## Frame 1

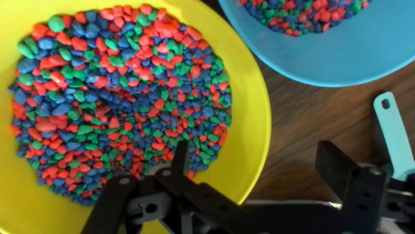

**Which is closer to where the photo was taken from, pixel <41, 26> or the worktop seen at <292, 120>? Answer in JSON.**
{"value": "pixel <41, 26>"}

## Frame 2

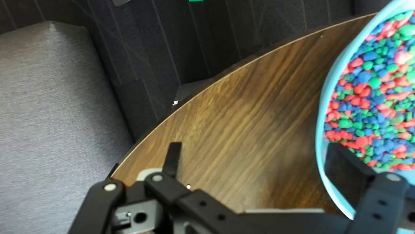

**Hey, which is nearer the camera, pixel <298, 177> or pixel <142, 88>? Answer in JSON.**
{"value": "pixel <298, 177>"}

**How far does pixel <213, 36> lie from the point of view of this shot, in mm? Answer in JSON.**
{"value_mm": 1199}

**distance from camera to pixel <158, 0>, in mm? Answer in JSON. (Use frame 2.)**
{"value_mm": 1146}

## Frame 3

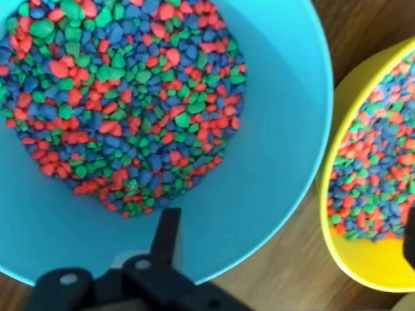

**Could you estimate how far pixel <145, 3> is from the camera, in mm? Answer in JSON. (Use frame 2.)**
{"value_mm": 1149}

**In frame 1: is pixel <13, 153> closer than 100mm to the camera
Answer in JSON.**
{"value": false}

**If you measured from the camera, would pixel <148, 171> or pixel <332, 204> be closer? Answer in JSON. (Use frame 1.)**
{"value": "pixel <148, 171>"}

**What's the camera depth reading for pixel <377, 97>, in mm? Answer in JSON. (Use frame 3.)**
{"value_mm": 234}

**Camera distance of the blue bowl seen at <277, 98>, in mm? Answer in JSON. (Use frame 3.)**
{"value_mm": 218}

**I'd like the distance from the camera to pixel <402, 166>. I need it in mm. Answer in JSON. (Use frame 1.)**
{"value_mm": 243}

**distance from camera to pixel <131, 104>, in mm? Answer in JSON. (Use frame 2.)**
{"value_mm": 1292}

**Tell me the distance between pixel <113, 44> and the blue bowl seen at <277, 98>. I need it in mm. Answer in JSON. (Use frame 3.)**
{"value_mm": 87}

